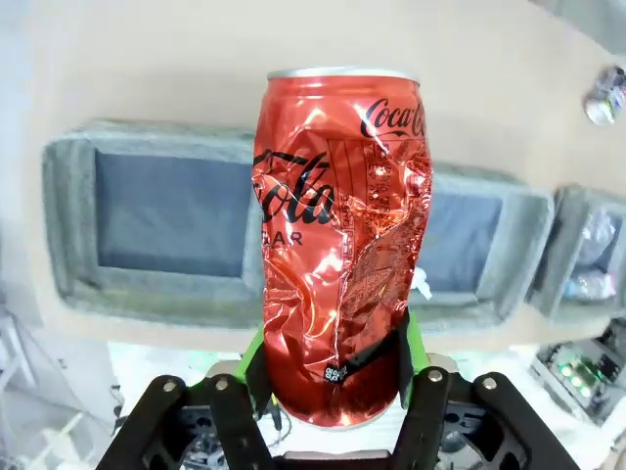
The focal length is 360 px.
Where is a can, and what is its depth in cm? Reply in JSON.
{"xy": [342, 245], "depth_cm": 10.1}
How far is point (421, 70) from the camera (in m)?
0.394
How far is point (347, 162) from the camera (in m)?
0.094
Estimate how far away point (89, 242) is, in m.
0.411
